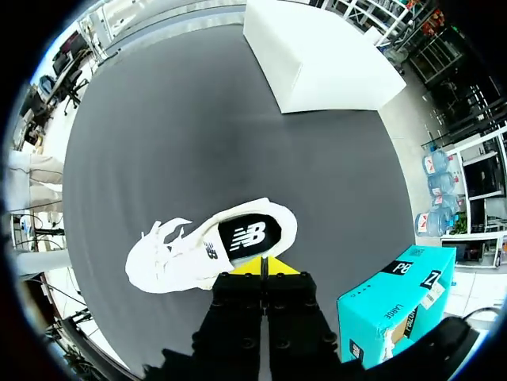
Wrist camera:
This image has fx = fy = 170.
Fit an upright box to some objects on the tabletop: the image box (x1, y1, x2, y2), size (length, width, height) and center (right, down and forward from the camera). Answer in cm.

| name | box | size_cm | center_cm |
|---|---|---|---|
| white sneaker | [125, 198, 297, 294] | [26.7, 9.6, 10.0] | [-8.6, 7.9, 21.0] |

